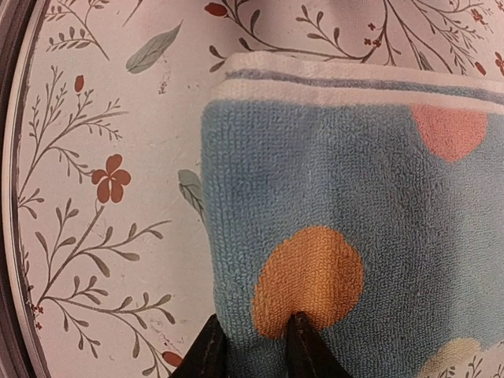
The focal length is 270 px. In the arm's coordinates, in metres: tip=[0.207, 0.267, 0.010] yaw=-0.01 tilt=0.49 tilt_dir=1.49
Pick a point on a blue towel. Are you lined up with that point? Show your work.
Blue towel: at (354, 176)
Spot straight below the gripper: (256, 324)
Error right in the image ~ 0.034 m
Error up in the image ~ 0.054 m
Image right, in the arm's axes = (cos(yaw), sin(yaw)) = (cos(-0.01), sin(-0.01)) = (1.000, -0.010)
Image up, in the arm's axes = (-sin(yaw), cos(yaw)) = (0.010, 1.000)
Move = error right * image right + error up * image up = 0.034 * (1.000, -0.010) + 0.054 * (0.010, 1.000) = (0.035, 0.054) m
New position = tip + move = (0.207, 0.267) + (0.035, 0.054) = (0.242, 0.321) m
Length of the move = sqrt(0.035**2 + 0.054**2) = 0.064 m
Lined up (within 0.02 m)? 0.064 >= 0.02, so no
